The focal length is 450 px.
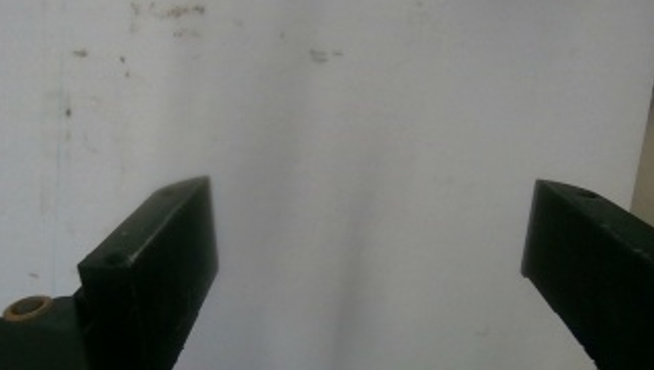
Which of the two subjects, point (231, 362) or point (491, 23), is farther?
point (231, 362)

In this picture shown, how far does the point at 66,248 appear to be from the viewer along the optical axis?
0.793 feet

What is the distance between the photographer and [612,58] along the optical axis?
0.210 m

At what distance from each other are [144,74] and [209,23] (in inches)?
1.70

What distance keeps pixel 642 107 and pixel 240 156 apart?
0.198 m

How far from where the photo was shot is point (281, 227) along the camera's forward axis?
23.0cm

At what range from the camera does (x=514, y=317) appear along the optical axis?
0.736ft

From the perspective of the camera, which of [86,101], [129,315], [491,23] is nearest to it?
[129,315]

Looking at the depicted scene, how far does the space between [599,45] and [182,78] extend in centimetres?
20.5

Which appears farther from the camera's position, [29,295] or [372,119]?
[29,295]

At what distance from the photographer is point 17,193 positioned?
0.242 metres

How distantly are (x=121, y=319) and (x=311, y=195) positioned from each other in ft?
0.529

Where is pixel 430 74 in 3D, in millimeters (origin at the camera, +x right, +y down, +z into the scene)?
(50, -54, 218)

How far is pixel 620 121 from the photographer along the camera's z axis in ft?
0.698

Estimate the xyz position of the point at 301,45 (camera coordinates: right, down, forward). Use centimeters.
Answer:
(-1.3, -6.9, 22.2)

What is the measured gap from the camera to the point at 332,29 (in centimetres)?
22.0

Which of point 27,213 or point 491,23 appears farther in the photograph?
point 27,213

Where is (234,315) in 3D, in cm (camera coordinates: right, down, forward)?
(-5.0, 7.0, 23.6)

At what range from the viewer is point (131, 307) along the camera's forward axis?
0.225 ft

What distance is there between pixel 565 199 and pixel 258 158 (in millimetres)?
163

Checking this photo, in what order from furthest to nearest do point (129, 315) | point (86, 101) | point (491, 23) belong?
point (86, 101) → point (491, 23) → point (129, 315)

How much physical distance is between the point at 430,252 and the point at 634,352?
0.506 ft

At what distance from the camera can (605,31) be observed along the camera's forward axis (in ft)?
0.688
